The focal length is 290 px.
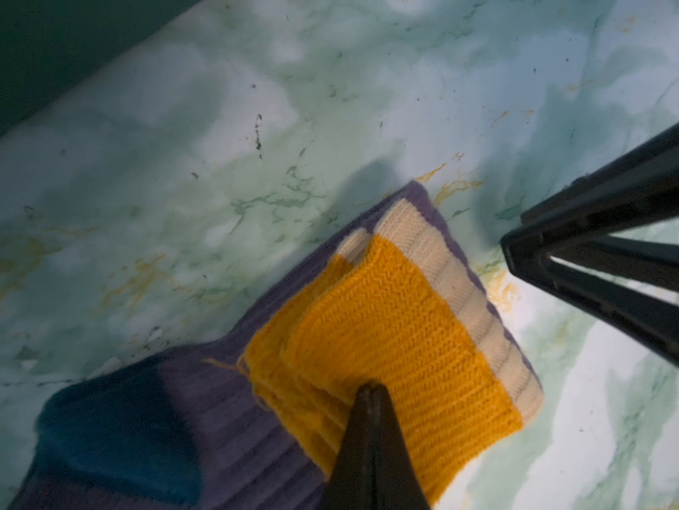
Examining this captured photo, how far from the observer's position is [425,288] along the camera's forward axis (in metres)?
0.085

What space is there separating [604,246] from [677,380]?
0.105 metres

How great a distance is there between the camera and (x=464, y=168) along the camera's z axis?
0.111 meters

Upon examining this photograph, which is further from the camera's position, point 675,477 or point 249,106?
point 675,477

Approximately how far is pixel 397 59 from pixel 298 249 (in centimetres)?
8.0

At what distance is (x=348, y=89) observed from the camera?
4.19 inches

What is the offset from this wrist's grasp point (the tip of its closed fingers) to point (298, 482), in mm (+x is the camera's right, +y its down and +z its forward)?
(-23, 28, 9)

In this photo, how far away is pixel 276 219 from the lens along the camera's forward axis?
0.352 feet

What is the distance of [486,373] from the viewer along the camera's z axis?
0.087 m

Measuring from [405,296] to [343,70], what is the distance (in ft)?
0.271

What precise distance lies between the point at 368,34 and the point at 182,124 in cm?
7.6

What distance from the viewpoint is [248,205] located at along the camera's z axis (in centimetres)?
10.6

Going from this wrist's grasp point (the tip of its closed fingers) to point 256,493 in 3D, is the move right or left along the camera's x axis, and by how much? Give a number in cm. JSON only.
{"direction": "left", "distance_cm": 3.7}

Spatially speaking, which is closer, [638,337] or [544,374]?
[638,337]

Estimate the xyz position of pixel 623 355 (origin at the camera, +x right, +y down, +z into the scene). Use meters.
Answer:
(0.132, 0.044, 0.121)

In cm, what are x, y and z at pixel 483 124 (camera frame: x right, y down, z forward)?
(6.1, -5.1, 11.1)

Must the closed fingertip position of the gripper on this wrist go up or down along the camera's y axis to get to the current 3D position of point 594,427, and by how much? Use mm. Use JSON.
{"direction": "down", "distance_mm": 28}

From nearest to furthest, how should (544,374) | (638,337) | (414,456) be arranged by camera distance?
(638,337) → (414,456) → (544,374)

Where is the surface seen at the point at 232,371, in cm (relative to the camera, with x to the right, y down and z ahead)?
(-3.5, 3.6, 10.2)

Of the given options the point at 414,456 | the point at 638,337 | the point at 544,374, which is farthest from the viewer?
the point at 544,374

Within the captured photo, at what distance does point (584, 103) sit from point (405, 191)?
3.70 inches

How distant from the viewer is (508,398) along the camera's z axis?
8.9cm

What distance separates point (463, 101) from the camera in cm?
11.0

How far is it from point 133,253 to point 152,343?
0.029 meters

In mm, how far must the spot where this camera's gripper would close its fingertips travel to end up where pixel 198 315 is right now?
64

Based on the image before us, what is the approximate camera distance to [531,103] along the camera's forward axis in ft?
0.367

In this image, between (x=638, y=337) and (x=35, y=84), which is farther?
(x=35, y=84)
